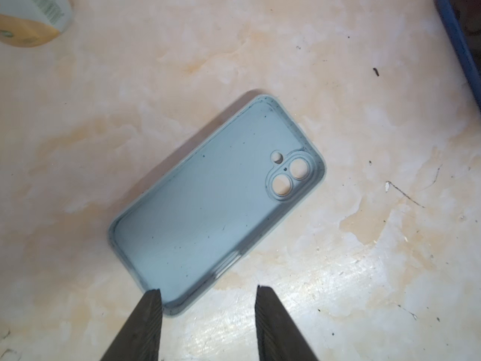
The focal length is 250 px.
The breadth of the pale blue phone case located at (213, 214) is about 8.5 cm.
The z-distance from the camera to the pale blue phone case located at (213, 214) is 17.9 cm.
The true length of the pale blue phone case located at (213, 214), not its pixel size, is 15.3 cm.
